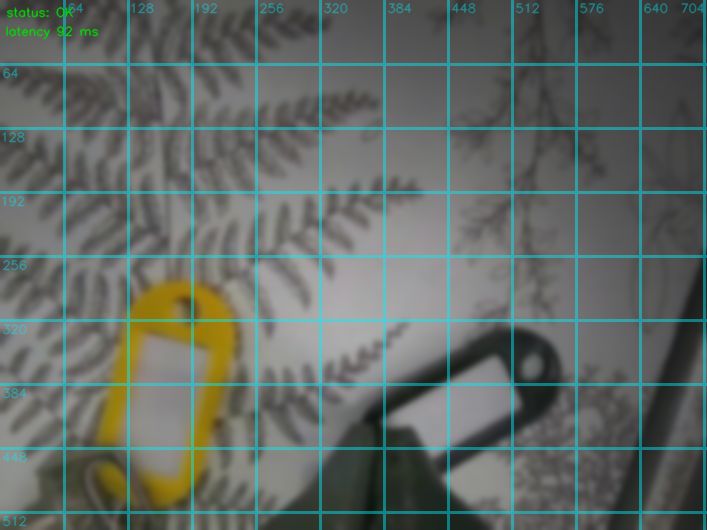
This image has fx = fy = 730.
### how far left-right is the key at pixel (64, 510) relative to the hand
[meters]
Left: 0.06 metres

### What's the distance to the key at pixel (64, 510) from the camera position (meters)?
0.15 metres

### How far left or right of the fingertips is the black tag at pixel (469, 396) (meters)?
Right: 0.02 metres

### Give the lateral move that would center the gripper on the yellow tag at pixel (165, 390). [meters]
Left: 0.04 metres

